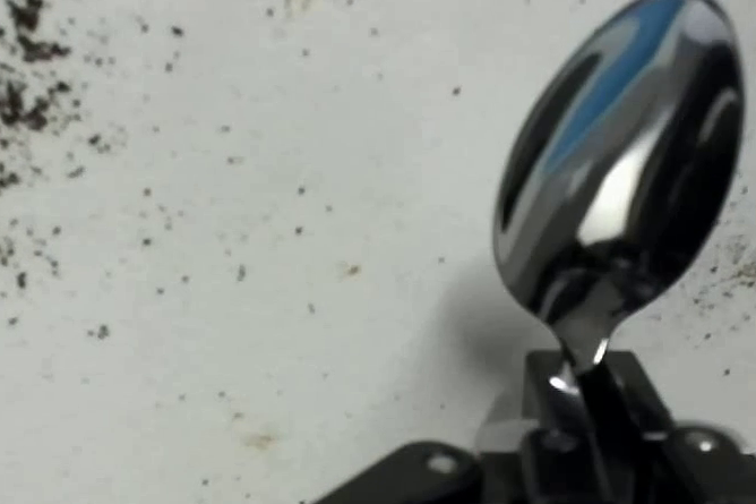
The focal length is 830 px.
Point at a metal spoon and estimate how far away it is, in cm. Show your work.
Position in the image: (626, 151)
Opposite edges: (535, 105), (707, 234)
Apparent span = sqrt((707 - 535)^2 + (234 - 105)^2) = 215 px
Real span: about 3.9 cm
Distance from the camera = focal length * real span / apparent span = 830 * 3.9 / 215 = 15.1 cm
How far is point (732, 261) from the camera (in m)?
0.196
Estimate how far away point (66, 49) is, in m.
0.139
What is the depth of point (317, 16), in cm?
15.0
